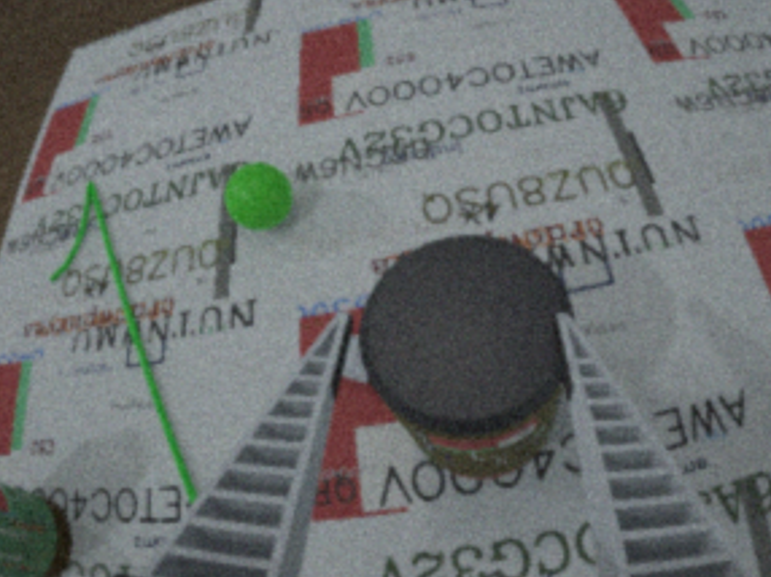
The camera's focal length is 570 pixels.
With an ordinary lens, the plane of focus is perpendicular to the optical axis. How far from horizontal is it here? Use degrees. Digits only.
30
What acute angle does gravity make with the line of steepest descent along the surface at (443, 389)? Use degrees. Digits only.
90
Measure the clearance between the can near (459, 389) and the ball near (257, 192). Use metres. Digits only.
0.13
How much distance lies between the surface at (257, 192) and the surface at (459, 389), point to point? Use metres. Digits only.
0.20
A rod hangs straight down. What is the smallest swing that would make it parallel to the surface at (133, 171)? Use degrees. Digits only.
90
